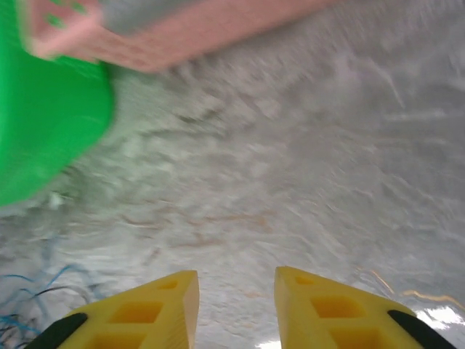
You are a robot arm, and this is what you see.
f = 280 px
Question: How far is the pink basket near x=205, y=25 laterally from where the fingertips are?
Answer: left 1.5 cm

Question: How far forward along the gripper's axis does the green basket near x=57, y=102 sit relative to the gripper's fingertips?
A) 12.2 cm B) 6.3 cm
Answer: A

Question: In the image seen by the wrist camera, must the arm shift upward or downward to aim at the green basket near x=57, y=102?
A) up B) down
Answer: A

Question: Point the gripper at the pink basket near x=205, y=25: going by the camera picture, up or down?
A) up B) down
Answer: A

Question: In the left-right direction, how far is the green basket near x=57, y=102 from the fingers?
A) right 11.9 cm B) left 11.9 cm
Answer: B

